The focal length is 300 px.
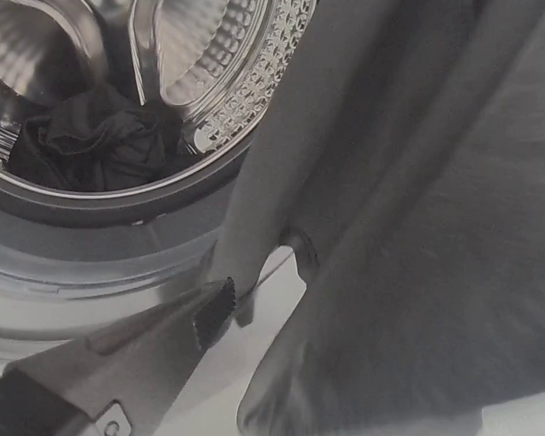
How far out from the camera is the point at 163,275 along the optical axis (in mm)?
224

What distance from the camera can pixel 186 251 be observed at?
0.746 ft

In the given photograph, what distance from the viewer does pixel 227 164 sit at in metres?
0.281

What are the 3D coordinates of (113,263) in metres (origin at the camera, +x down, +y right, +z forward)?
(0.033, -0.103, 0.198)

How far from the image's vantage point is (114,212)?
0.239 meters

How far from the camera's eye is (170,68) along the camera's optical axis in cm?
40.3

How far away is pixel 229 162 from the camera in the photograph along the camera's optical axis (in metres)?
0.282

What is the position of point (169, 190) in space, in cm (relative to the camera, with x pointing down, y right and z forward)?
(-2.1, -9.0, 26.6)

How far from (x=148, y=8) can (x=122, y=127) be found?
0.171 meters

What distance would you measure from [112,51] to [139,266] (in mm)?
287

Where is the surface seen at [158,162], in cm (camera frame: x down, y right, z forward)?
(-5.3, -12.2, 31.9)

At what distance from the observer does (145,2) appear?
12.22 inches

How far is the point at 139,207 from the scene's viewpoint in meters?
0.251

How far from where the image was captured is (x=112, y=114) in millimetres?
280
